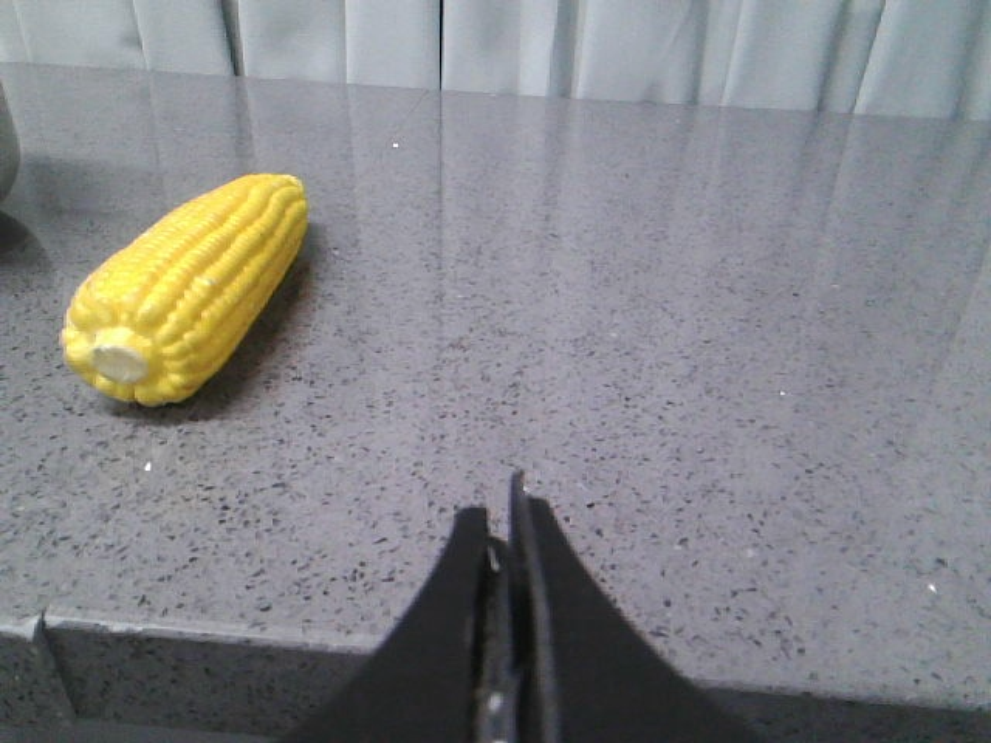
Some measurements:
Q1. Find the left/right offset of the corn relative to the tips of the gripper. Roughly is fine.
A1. Around 11 cm left.

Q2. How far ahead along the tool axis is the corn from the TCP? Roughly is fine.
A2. 13 cm in the pointing direction.

